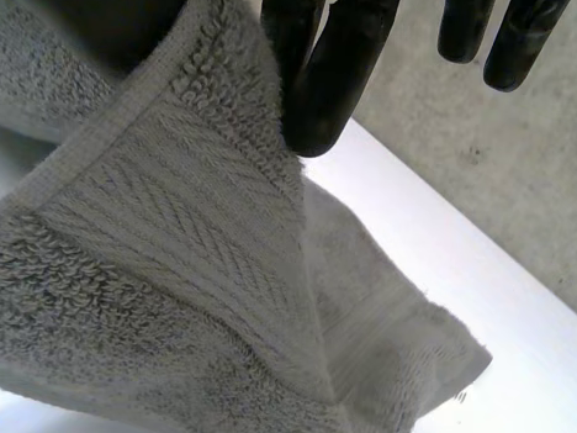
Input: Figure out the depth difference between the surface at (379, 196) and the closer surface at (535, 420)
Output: The surface at (379, 196) sits 18.0cm further back.
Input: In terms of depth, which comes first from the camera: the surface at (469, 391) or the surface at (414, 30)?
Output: Pretty sure it's the surface at (469, 391).
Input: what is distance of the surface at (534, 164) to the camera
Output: The depth is 60.0cm.
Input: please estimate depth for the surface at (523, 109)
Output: Roughly 59.6cm.
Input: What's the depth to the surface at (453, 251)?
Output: I'd say 56.2cm.
